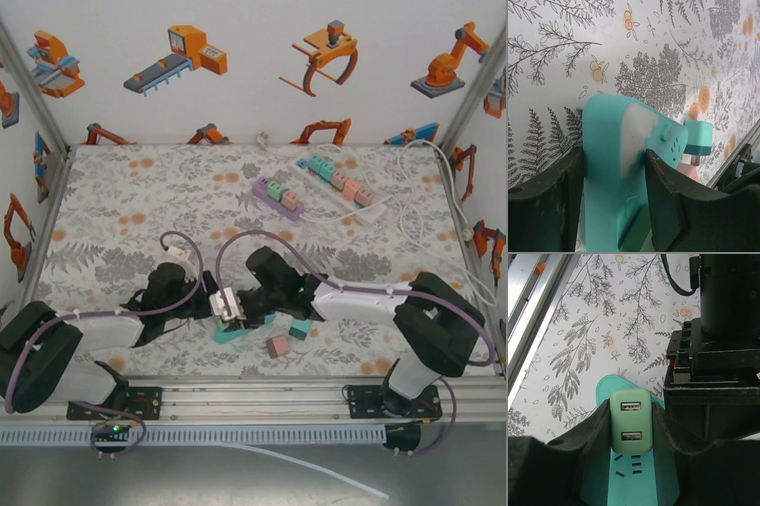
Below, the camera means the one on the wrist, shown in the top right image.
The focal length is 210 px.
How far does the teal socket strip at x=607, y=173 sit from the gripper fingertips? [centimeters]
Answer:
~2.2 centimeters
